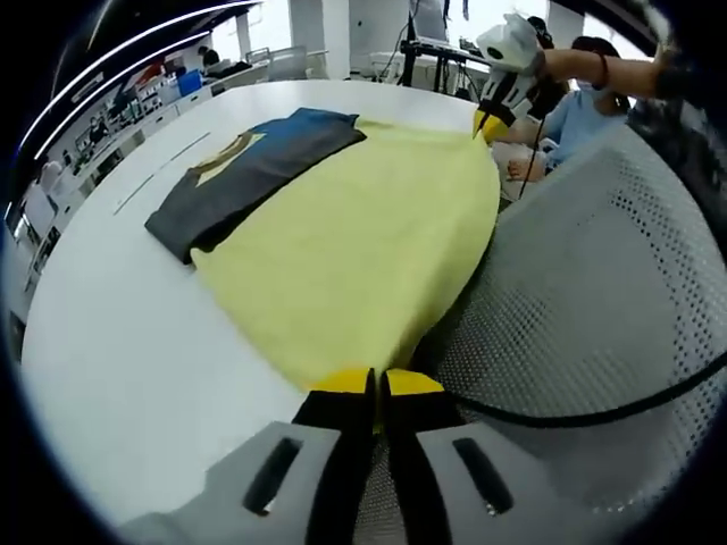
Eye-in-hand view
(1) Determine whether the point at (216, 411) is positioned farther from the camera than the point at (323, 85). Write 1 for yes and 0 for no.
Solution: 0
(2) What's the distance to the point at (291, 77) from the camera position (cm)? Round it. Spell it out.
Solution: One hundred ninety centimetres.
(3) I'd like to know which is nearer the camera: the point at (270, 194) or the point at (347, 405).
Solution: The point at (347, 405).
